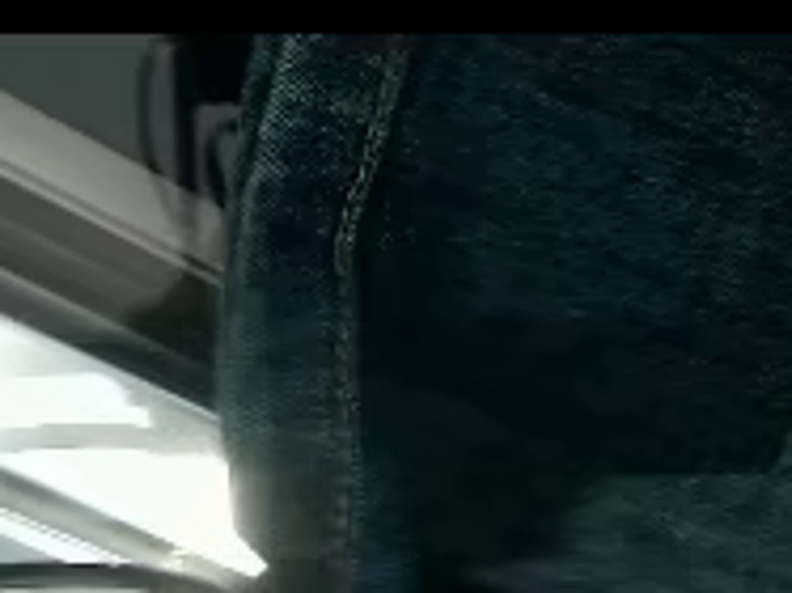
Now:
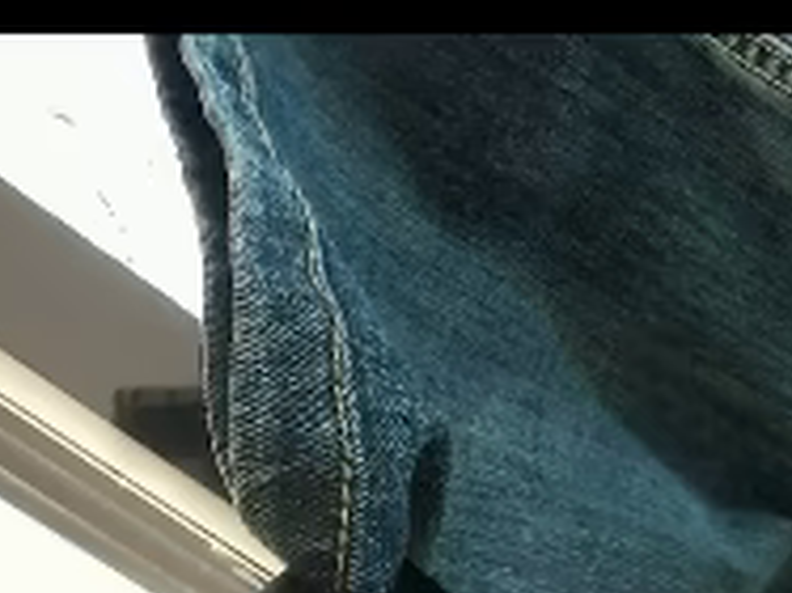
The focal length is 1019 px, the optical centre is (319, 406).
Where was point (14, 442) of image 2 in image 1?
[66, 255]
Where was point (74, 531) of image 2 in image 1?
[182, 382]
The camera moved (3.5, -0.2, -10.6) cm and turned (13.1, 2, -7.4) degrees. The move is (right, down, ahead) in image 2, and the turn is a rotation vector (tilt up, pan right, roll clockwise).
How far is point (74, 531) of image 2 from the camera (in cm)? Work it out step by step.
Same point in image 1: (182, 382)
Lens distortion: small
Corrected for the turn = (182, 382) rotated by (-13.1, -2, 7.4) degrees = (132, 597)
Shift in y = 597 − 531 = 66 px
Pixels from centre = 597 − 406 = 191 px
Depth = (focal length × move down − pixels from centre × move ahead) ÷ shift = (1019 × (-0.2) − 191 × (-10.6)) ÷ 66 = (-203.8 − (-2024.6)) ÷ 66 = 1820.8 ÷ 66 = 27.6 cm
